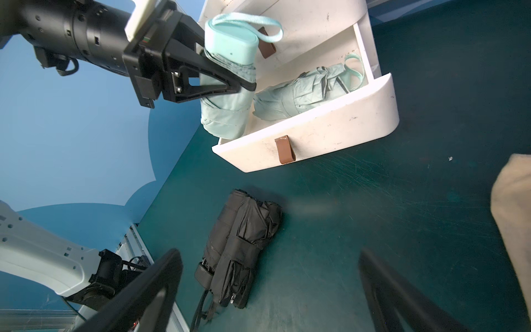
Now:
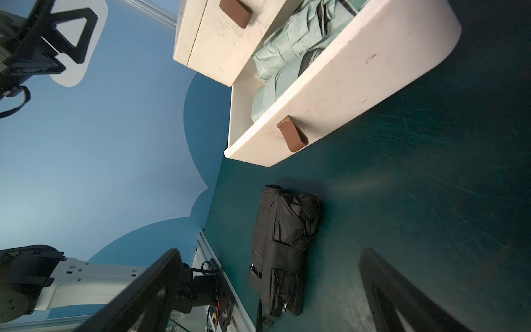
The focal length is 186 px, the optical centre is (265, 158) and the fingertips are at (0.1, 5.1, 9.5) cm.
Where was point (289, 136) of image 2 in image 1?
[283, 150]
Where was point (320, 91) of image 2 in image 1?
[316, 126]
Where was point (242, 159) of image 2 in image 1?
[228, 159]
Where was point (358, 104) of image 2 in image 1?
[334, 144]
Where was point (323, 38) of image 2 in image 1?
[322, 100]
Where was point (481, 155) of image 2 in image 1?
[395, 199]
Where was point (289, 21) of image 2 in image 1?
[296, 81]
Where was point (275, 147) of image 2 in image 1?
[261, 157]
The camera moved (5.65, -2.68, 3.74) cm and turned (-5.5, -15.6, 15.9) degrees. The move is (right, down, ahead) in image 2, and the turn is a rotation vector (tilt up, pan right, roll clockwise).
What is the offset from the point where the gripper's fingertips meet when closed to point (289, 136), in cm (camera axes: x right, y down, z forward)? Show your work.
Match in image 1: (283, 150)
Lens distortion: small
Corrected for the turn = (283, 150) rotated by (5.5, 15.6, -15.9) degrees = (331, 119)
Parallax in x = 331 - 289 = 42 px
Pixels from centre = 331 - 265 = 66 px
Depth = (focal length * move right - pixels from centre * move ahead) / parallax = (186 * 5.65 - 66 * 3.74) / 42 = (1050.9 - 246.84) / 42 = 804.06 / 42 = 19.1 cm
Right of the camera ≈ 2.5 cm
Down from the camera ≈ -2.1 cm
Offset = (right, down, depth) - fingertips = (2.5, -2.1, 19.1) - (0.1, 5.1, 9.5) = (2.4, -7.2, 9.6) cm
Between the fingers? no
